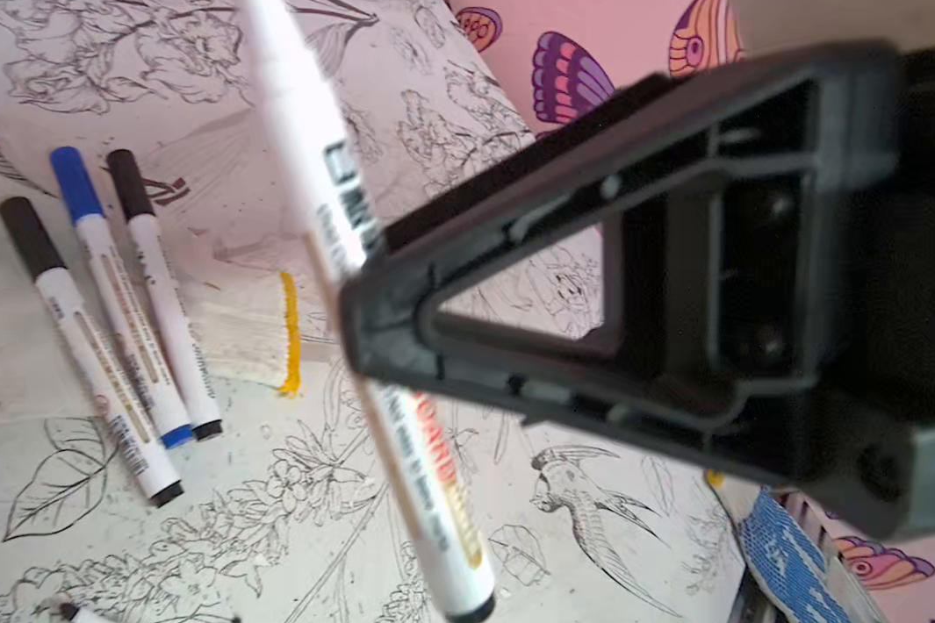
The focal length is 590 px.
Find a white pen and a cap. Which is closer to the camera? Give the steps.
White pen: pixel (120, 411), depth ≈ 24.2 cm
Cap: pixel (79, 195), depth ≈ 26.8 cm
Compare the depths: 24.2 < 26.8
Closer: white pen
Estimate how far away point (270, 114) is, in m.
0.092
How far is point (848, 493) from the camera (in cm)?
9.3
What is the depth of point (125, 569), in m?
0.231
